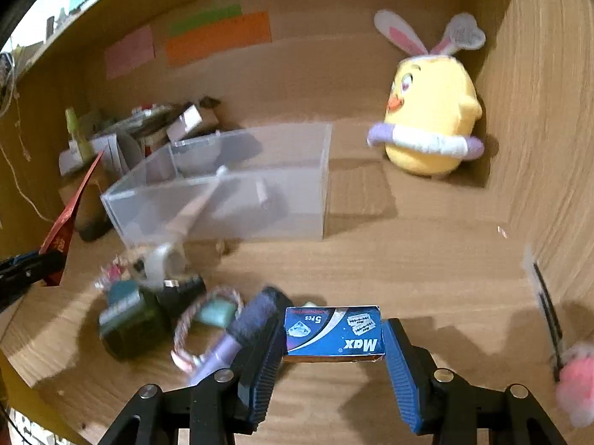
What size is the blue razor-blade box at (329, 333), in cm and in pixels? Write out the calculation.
True size ≈ 4.2 cm
Endpoints: (285, 334), (382, 333)
Size in pixels = √((382 − 285)² + (334 − 333)²) = 97 px
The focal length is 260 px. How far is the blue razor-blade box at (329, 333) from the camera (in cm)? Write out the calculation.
Depth = focal length × true size / size in pixels = 260 × 4.2 / 97 = 11.3 cm
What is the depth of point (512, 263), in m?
0.21
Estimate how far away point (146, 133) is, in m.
0.32
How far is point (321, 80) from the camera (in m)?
0.36
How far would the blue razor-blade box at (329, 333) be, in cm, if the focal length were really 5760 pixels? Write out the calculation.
Depth = focal length × true size / size in pixels = 5760 × 4.2 / 97 = 249.4 cm
